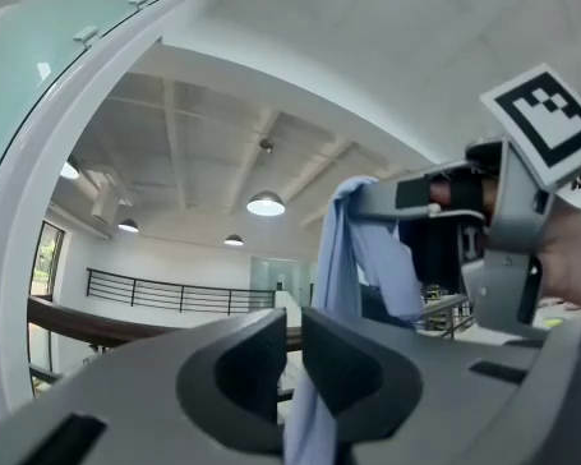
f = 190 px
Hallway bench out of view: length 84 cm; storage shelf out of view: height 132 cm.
**Question:** How much extra depth does the point at 262,224 have over the point at 164,63?
**Answer:** 5.9 m

**Question:** need distance the dark railing at 170,291 to the point at 360,251
**Answer:** 6.3 m

**Question:** For this image, determine the depth of the point at 210,188.
**Answer:** 4.8 m

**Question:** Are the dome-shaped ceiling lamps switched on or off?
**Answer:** The lamps are switched on.

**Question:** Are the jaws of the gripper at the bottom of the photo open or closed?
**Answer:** The jaws are nearly closed, with only a narrow gap between them.

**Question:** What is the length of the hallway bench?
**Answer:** 84 cm

**Question:** Give me the depth of the dark railing at 170,291.
**Answer:** 5.1 m

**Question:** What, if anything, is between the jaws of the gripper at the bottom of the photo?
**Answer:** A piece of light blue-lavender cloth is between the jaws.

